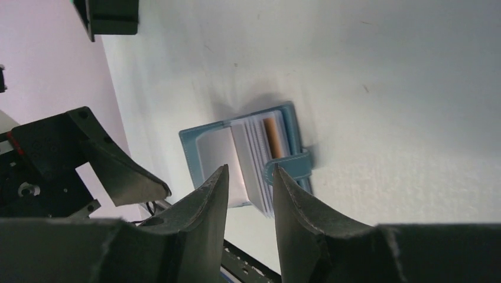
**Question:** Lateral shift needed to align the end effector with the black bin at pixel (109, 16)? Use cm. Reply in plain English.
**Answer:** The horizontal offset in the image from the tool tip to the black bin at pixel (109, 16) is 23.4 centimeters left.

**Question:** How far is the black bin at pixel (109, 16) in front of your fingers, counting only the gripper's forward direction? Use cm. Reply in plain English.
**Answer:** Ignoring sideways offset, the black bin at pixel (109, 16) is ahead of the fingertips along the tool axis by 34.2 centimeters.

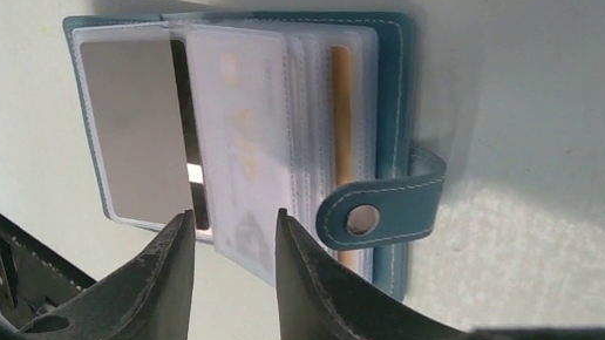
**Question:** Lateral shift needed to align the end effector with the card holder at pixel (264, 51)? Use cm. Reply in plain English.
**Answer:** The horizontal offset in the image from the tool tip to the card holder at pixel (264, 51) is 1.0 centimeters right.

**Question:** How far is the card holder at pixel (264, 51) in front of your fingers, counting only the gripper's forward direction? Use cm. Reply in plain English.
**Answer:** Ignoring sideways offset, the card holder at pixel (264, 51) is ahead of the fingertips along the tool axis by 4.5 centimeters.

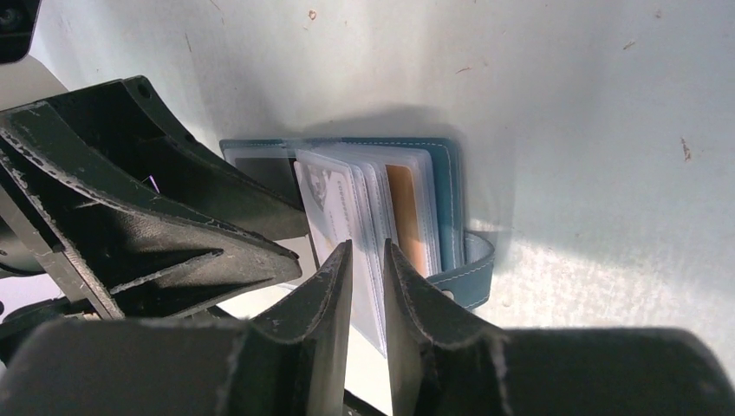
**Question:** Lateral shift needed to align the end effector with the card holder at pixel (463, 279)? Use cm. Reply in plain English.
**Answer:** The horizontal offset in the image from the tool tip to the card holder at pixel (463, 279) is 3.6 centimeters right.

